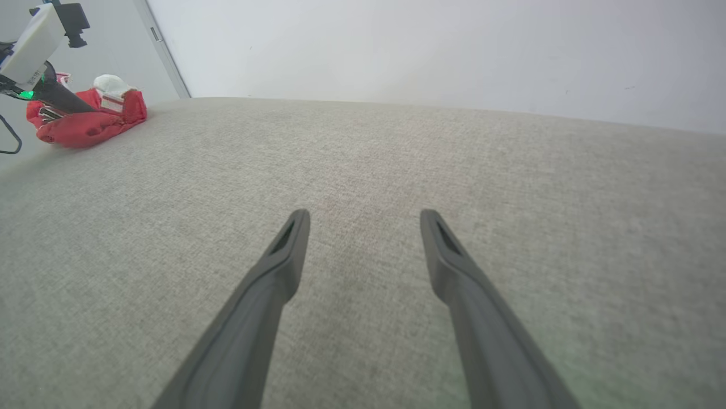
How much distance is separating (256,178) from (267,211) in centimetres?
3.9

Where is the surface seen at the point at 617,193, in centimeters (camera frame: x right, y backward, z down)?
(13.0, -13.5, -0.4)

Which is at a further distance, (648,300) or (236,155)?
(236,155)

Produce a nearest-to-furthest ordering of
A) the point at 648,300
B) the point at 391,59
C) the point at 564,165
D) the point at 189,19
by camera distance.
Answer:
the point at 648,300 → the point at 564,165 → the point at 391,59 → the point at 189,19

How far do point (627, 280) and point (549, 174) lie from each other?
0.072 m

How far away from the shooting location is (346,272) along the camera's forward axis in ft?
0.373

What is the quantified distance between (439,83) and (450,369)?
1.540 ft

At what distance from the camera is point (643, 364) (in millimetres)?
75

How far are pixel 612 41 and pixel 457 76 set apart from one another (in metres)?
0.197

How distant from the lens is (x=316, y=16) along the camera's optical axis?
501 mm

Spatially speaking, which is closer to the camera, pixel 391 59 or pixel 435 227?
pixel 435 227

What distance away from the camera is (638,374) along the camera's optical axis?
74 millimetres

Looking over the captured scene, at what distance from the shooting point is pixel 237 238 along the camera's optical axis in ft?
0.450

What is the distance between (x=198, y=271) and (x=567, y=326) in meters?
0.146

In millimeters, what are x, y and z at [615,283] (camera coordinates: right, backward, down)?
(93, -97, 30)

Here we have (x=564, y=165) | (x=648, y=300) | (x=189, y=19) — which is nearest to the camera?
(x=648, y=300)

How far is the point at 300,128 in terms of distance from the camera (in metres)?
0.253

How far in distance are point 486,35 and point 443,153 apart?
0.321 meters

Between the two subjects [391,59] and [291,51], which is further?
[291,51]

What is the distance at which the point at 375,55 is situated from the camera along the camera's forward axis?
489 millimetres

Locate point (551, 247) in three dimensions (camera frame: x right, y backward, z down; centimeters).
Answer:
(7.9, -11.2, 1.9)

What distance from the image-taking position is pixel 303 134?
0.778ft

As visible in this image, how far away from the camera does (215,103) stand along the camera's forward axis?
0.366 m
